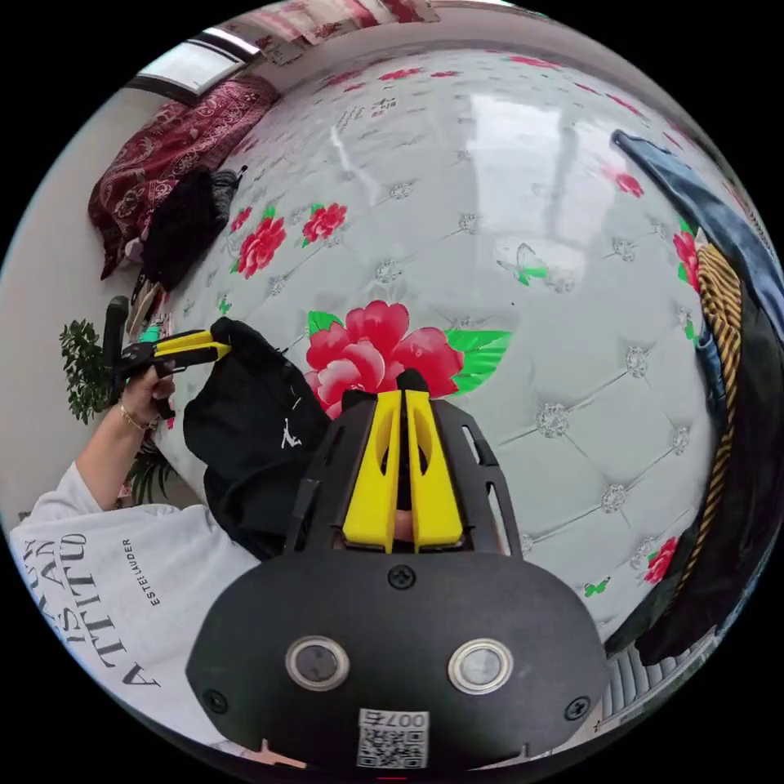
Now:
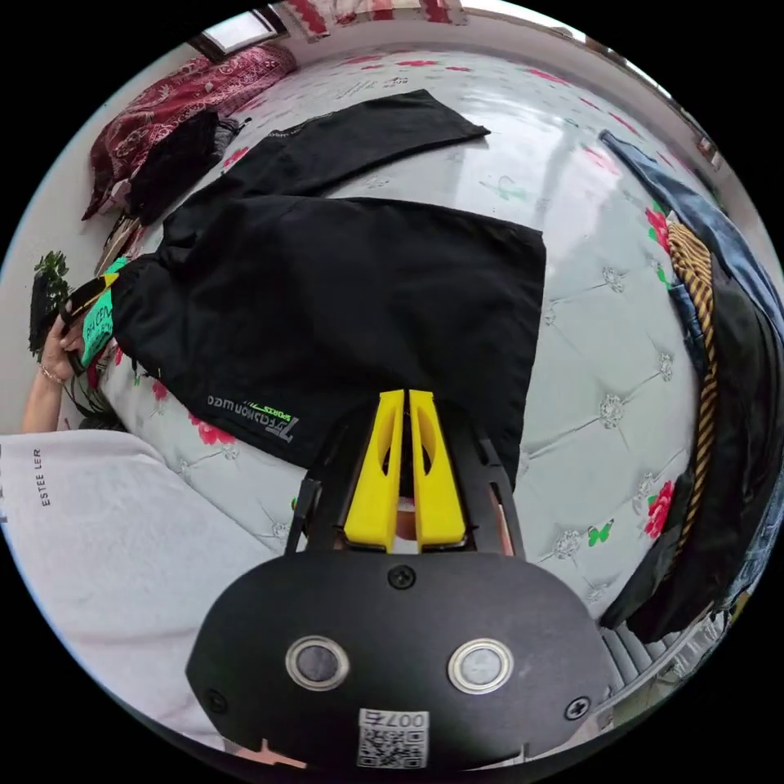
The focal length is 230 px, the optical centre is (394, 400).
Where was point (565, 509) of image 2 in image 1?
[564, 573]
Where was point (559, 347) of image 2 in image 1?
[567, 452]
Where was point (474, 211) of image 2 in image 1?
[491, 308]
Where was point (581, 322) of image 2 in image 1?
[592, 424]
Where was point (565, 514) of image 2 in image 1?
[564, 577]
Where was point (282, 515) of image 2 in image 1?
hidden
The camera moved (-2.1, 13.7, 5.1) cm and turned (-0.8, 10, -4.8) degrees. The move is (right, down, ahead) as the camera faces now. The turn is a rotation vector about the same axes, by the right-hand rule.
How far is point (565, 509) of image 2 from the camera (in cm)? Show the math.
Match in image 1: (564, 573)
Lens distortion: too large to triangulate
Depth ≈ 21.2 cm
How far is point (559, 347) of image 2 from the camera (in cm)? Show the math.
Match in image 1: (567, 452)
Lens distortion: too large to triangulate
Depth ≈ 21.7 cm
